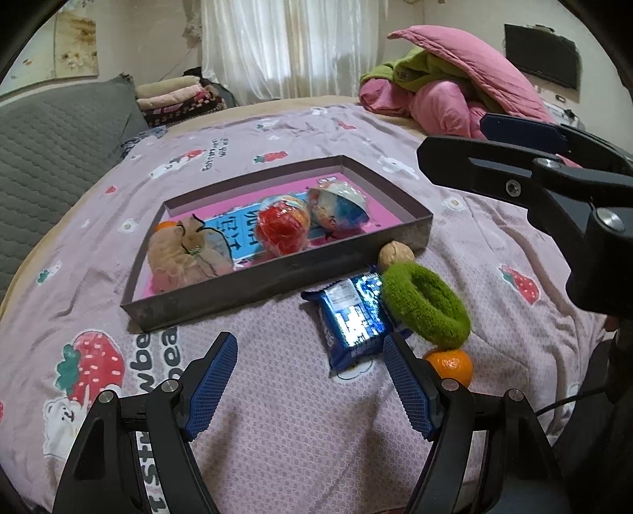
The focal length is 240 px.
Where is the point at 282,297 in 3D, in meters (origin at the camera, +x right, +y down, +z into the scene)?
(-0.025, 0.022, 0.203)

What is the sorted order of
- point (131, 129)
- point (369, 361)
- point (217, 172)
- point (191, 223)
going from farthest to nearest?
point (131, 129)
point (217, 172)
point (191, 223)
point (369, 361)

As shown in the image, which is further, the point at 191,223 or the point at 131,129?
the point at 131,129

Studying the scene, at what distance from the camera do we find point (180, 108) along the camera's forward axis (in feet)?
4.38

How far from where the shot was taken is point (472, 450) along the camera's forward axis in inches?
4.01

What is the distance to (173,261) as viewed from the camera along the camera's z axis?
19.5cm

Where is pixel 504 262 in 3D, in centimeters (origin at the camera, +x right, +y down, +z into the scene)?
(21.1, -0.9, 20.8)

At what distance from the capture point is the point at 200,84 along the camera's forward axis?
4.429 feet

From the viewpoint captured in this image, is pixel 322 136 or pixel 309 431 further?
pixel 322 136

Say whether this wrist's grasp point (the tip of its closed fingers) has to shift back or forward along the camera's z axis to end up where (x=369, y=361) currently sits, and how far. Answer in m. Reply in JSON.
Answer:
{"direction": "forward", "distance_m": 0.031}

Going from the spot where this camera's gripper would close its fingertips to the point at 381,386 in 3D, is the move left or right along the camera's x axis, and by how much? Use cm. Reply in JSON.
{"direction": "right", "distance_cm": 4.6}

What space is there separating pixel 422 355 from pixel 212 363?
0.13m

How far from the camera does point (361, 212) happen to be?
0.22 meters

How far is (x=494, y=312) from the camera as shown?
16.9 cm

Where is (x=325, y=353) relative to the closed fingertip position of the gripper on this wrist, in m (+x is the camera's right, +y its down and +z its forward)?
(0.009, 0.024, 0.039)

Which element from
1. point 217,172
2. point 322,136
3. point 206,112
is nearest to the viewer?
point 217,172

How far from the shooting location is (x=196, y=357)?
16.6 cm

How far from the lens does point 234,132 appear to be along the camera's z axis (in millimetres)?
662

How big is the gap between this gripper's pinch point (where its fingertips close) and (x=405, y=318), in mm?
58

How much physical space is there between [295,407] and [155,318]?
0.14 meters

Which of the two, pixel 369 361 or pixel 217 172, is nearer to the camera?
pixel 369 361

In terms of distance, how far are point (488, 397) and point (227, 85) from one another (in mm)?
2866

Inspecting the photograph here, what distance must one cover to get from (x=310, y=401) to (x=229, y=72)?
285.3 cm

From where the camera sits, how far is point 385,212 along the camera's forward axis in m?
0.27

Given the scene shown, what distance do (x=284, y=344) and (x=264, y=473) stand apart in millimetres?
95

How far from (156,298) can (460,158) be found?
214mm

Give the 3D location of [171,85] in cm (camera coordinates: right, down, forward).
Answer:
(-104.8, -137.8, 117.8)
